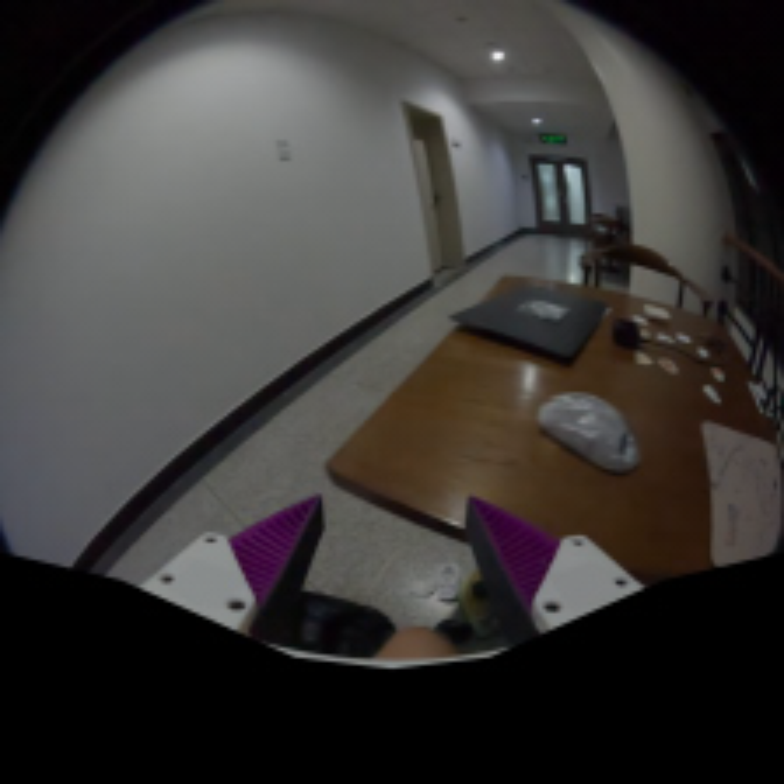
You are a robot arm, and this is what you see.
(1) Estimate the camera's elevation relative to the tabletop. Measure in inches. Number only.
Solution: 9.3
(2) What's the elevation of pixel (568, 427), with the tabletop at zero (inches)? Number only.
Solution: 0.9
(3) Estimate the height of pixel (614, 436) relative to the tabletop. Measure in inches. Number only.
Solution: 1.0
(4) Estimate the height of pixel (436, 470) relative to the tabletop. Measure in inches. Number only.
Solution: 0.0
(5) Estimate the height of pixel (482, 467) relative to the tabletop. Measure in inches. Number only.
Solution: 0.0
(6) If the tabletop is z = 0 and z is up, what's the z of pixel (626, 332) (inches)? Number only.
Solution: 0.9
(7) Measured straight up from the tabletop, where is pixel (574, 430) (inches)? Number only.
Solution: 0.9
